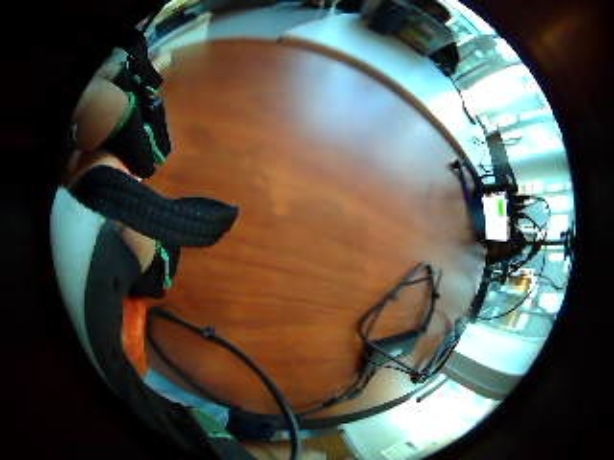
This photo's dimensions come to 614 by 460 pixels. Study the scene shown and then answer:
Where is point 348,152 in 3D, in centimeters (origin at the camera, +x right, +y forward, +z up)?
(4.1, 15.0, 7.7)

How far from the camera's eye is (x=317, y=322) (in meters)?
0.143

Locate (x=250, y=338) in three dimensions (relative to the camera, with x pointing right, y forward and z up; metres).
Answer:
(-0.069, 0.125, -0.131)

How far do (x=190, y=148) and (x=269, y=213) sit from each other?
0.377 feet

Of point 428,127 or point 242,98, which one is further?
point 428,127

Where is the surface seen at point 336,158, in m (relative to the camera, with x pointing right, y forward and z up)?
(0.027, 0.147, 0.068)

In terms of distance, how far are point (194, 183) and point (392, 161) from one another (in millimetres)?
229

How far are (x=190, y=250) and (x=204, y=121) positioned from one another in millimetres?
140

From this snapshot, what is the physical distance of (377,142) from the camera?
0.520 feet

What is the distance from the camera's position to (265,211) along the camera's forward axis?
0.430ft

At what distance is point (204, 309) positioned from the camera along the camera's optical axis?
0.376 ft

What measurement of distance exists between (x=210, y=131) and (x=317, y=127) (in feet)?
0.386

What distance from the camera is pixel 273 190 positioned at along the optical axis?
0.133m

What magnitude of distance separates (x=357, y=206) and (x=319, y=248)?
62 mm

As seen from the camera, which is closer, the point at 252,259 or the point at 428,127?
the point at 252,259

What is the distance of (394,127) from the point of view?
0.165 m

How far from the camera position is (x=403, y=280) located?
0.563ft

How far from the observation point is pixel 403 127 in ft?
0.557

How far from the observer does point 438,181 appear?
187 millimetres

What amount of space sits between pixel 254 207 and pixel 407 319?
280mm
